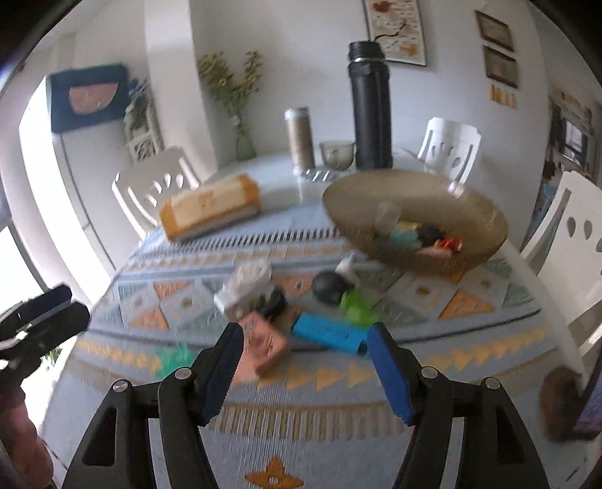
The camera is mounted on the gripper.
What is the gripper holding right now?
Nothing
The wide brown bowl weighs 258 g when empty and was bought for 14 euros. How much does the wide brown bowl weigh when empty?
The wide brown bowl weighs 258 g when empty.
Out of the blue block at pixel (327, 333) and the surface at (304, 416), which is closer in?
surface at (304, 416)
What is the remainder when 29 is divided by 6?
The remainder is 5.
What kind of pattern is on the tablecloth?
Geometric, with triangles and stripes
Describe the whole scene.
A table with a patterned cloth stands in a bright room with white walls and white chairs around it. Several small colourful objects lie in the middle of the table, with a wide brown bowl and some tall containers behind them. Framed pictures hang on the wall, and a pair of dark gripper fingers reaches in from the bottom.
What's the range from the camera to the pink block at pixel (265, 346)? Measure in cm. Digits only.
19.5
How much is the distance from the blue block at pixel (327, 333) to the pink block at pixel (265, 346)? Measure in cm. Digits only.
5.8
